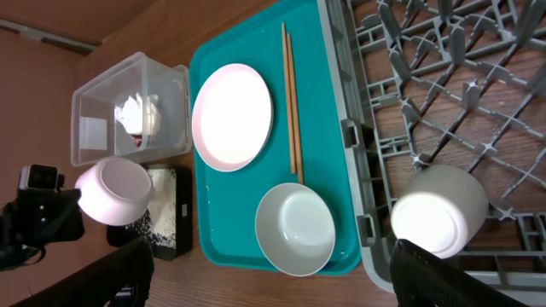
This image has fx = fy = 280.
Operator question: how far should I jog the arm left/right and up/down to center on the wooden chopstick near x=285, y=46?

Adjust 2 centimetres to the right and 4 centimetres up.

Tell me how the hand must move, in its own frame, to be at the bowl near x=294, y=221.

The fingertips will meet the bowl near x=294, y=221 after a gripper-frame move of 3 centimetres to the right, 19 centimetres down and 26 centimetres forward.

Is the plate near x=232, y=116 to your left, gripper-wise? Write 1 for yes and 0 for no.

1

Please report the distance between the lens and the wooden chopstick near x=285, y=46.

Around 43 centimetres.

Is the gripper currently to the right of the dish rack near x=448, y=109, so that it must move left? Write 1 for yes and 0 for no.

0

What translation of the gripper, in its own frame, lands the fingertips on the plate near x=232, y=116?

In the end effector's own frame, reaching the plate near x=232, y=116 takes a move of 7 centimetres to the left, 7 centimetres down and 40 centimetres forward.

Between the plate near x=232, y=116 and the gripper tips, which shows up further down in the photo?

In the photo, the gripper tips appear further down.

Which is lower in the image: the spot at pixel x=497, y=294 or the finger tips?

In the image, the spot at pixel x=497, y=294 appears lower than the finger tips.

